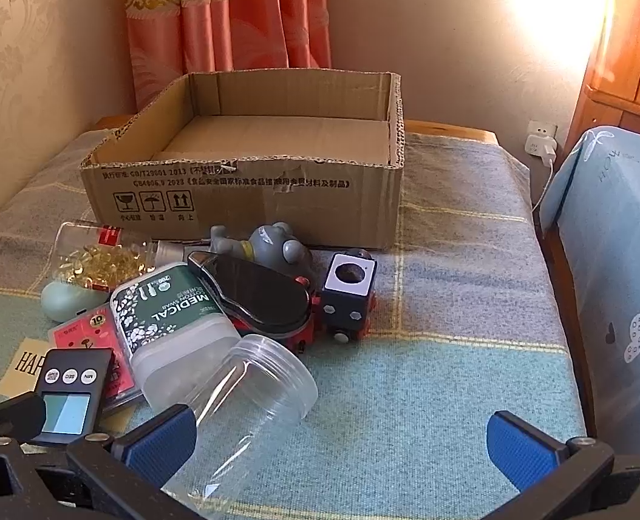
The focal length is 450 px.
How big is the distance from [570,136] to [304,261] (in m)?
1.028

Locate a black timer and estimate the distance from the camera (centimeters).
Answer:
(70, 386), 23.5 centimeters

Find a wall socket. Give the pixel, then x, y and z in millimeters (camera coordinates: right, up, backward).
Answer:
(541, 140), at (618, 354, -1141)

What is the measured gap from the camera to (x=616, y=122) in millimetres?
890

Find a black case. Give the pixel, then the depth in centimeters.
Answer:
[262,286], 26.6 centimeters

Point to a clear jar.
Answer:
[249, 407]

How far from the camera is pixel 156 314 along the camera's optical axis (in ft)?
0.819

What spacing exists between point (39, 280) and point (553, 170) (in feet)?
4.065

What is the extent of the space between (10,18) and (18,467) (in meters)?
0.558

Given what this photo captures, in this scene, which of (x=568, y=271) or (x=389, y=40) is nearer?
(x=568, y=271)

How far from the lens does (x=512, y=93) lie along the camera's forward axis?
3.621ft

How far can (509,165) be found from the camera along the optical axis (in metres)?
0.477

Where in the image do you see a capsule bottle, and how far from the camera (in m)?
[95, 255], 0.281 m

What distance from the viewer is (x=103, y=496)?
65mm

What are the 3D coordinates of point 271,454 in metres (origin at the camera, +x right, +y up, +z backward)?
(-0.027, -0.104, -0.227)

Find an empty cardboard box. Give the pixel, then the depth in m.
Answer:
[249, 195], 0.325 m

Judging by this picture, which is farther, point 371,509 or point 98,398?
point 98,398

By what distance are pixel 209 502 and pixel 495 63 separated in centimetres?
119.7

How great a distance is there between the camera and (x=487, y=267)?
0.340 m

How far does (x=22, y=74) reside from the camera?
17.20 inches

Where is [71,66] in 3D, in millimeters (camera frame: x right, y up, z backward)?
(-351, 282, -527)

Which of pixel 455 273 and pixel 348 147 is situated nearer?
pixel 455 273

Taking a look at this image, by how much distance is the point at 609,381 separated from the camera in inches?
25.75
